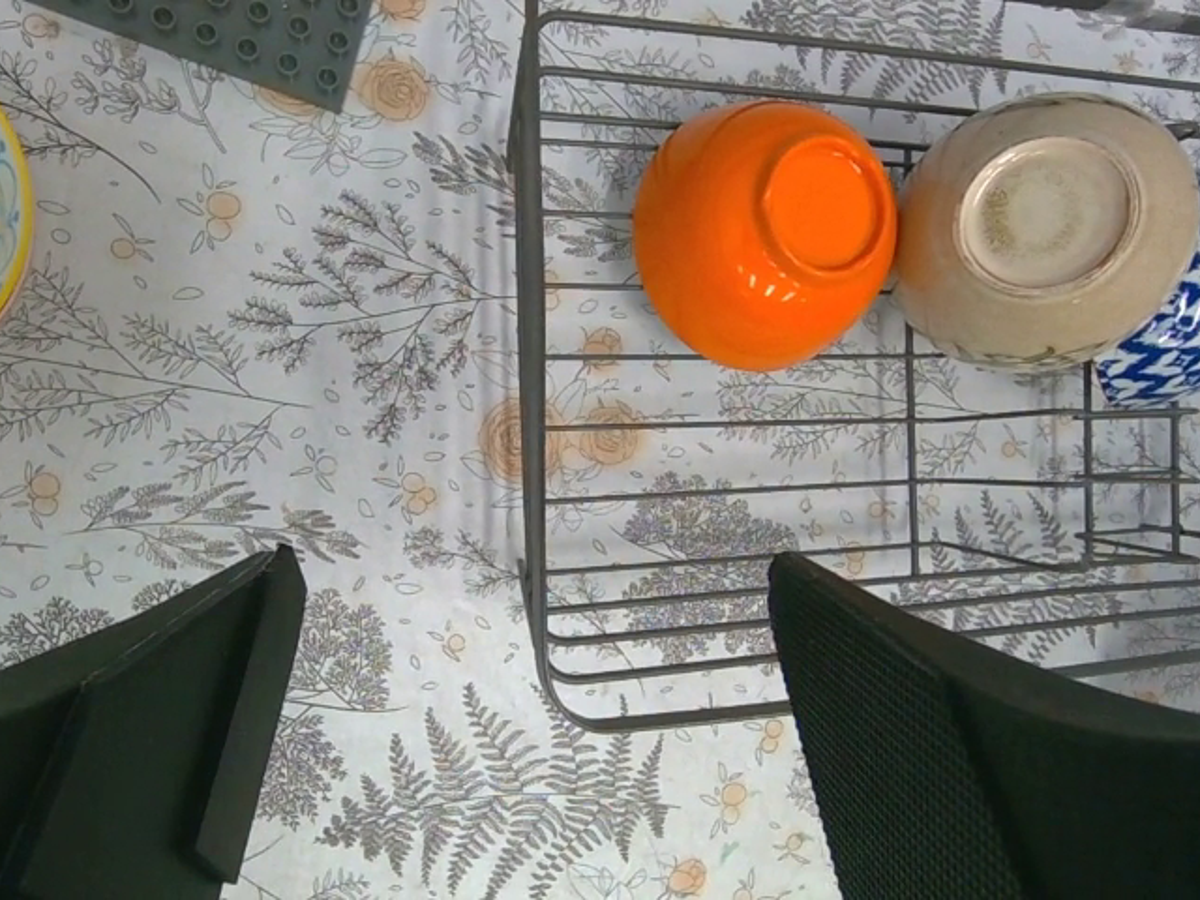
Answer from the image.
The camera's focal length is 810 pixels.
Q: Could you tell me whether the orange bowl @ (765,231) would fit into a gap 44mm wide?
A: nope
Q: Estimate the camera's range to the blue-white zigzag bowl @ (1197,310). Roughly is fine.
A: 329mm, roughly.
